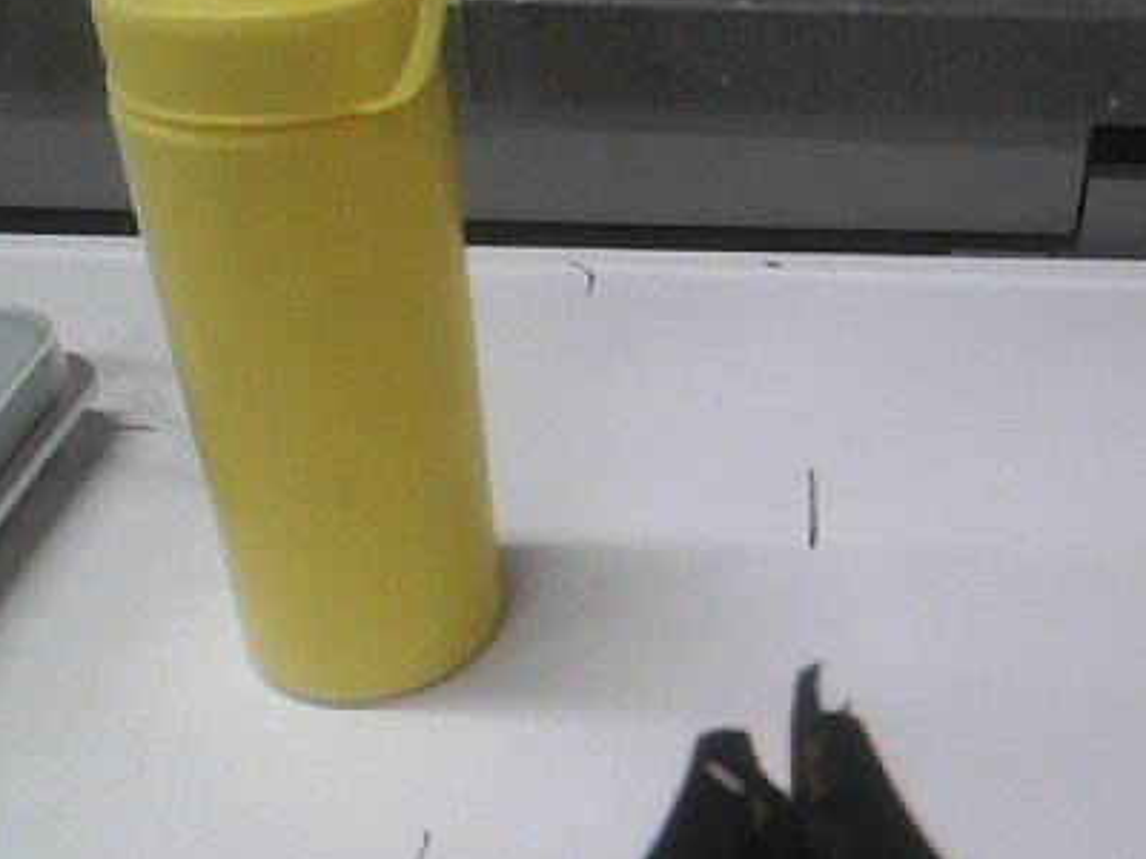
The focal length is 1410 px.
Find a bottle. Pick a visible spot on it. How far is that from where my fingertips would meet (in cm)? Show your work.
Where the fingertips would meet: pixel (795, 835), depth ~ 11.7 cm
Bottle: pixel (267, 30), depth ~ 24.3 cm
Forward = object depth - fingertip depth = 24.3 - 11.7 = 12.6 cm
Right of the fingertips ~ -8.7 cm
Down from the fingertips ~ -10.4 cm
Distance = sqrt(forward**2 + right**2 + down**2) = sqrt(12.6**2 + (-8.7)**2 + (-10.4)**2) = 18.5 cm
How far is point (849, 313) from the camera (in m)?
0.50
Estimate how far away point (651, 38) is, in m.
0.49
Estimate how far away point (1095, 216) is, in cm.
54.0
